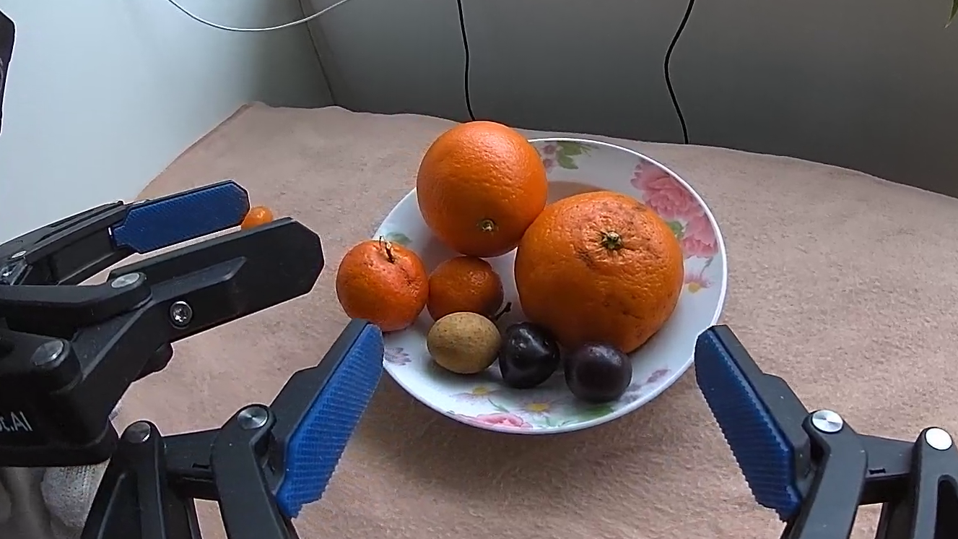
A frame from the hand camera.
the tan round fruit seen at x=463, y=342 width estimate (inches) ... 1.2
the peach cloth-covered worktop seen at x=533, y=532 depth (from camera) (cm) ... 13.9
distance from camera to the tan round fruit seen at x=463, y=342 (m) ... 0.169
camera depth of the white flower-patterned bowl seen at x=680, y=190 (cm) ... 23.1
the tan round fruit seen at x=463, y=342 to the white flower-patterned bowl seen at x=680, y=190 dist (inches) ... 5.4
